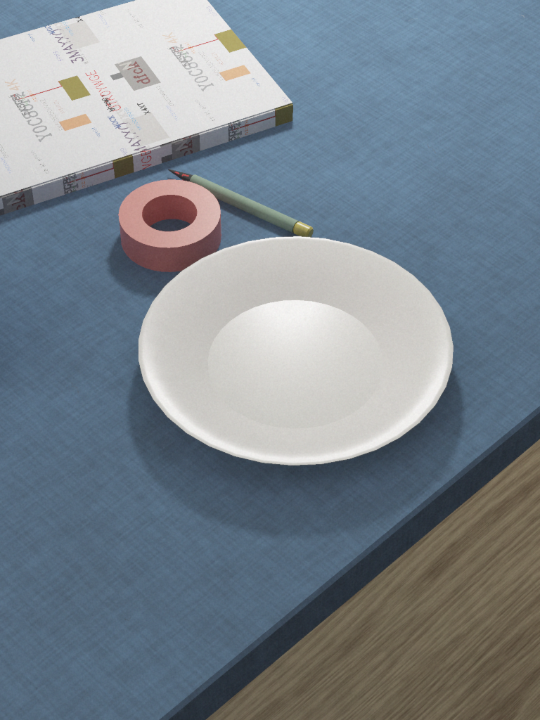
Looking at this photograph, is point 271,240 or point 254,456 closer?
point 254,456

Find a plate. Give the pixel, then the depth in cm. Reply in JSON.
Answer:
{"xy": [295, 351], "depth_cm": 88.0}

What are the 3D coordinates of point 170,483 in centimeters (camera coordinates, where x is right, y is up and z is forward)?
(-5.1, -6.3, 82.2)

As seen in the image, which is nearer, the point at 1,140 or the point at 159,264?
the point at 159,264

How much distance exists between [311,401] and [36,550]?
0.543 ft

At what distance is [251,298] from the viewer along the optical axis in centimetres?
90.4

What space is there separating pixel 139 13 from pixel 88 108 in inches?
4.12

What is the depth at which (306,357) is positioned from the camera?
2.875 feet

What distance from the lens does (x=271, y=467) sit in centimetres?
82.9

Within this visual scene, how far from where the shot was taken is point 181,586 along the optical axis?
2.555 ft

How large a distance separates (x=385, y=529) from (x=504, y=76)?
38.0 cm

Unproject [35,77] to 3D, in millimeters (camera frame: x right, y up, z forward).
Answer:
(-150, 180, 1031)

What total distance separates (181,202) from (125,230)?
0.043 meters

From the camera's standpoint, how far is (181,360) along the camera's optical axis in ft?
2.841

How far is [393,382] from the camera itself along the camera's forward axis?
859 millimetres

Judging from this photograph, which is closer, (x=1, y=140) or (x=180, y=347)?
(x=180, y=347)

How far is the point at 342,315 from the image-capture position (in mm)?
898

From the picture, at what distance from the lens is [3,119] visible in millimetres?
1002
